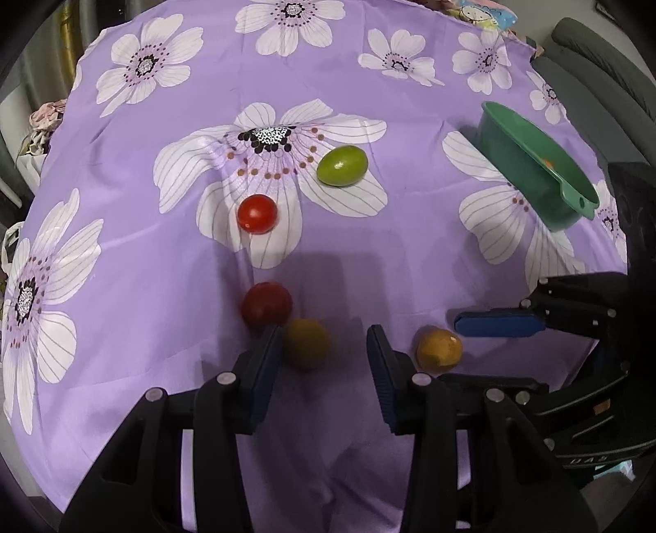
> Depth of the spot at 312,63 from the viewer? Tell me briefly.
Roughly 38.6 cm from the viewpoint.
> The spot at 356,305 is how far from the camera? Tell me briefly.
Approximately 15.9 cm.
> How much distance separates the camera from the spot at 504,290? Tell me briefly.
Depth: 17.3 cm.
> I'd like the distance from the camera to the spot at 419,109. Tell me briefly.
Looks like 30.3 cm.
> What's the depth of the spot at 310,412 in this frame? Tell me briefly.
Around 12.0 cm.
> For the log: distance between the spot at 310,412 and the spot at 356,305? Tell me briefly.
Straight line: 7.2 cm.
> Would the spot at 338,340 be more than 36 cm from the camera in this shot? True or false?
false
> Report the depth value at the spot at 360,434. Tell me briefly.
11.6 cm, roughly.
